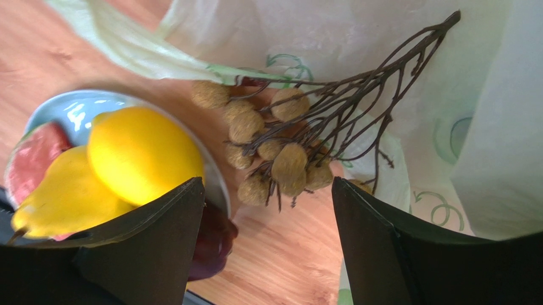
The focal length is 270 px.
### how far is the plastic bag at (382, 38) from the surface at (233, 176) in real life
(Unit: centimetres) Digits only.
16.2

### Could you estimate how far the plastic bag at (382, 38) is from the camera? (Unit: centimetres) Digits only.
17.8

### Is the plate at (67, 107) less than 10 cm away from where the picture was taken? Reply YES or NO.
NO

### What depth would a depth sensor at the camera report for the surface at (132, 201)? (Unit: centimetres) Digits only.
19.2

### distance camera the surface at (233, 176)
(Unit: centimetres) Digits only.
25.3

### The surface at (158, 251) vs the surface at (219, 128), which is nearer the lens?
surface at (158, 251)

### Is the surface at (331, 45) farther from the camera than the surface at (239, 264)? Reply YES or NO.
NO

